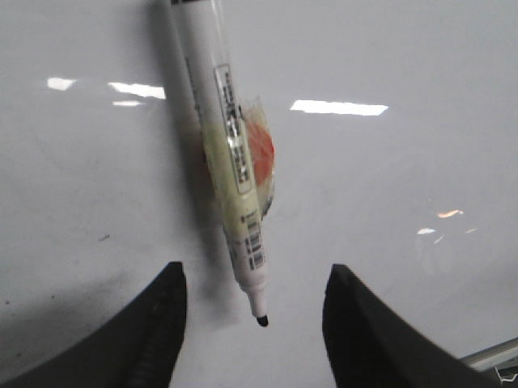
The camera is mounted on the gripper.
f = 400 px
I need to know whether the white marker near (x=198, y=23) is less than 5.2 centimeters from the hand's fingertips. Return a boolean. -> false
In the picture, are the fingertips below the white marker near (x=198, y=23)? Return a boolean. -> true
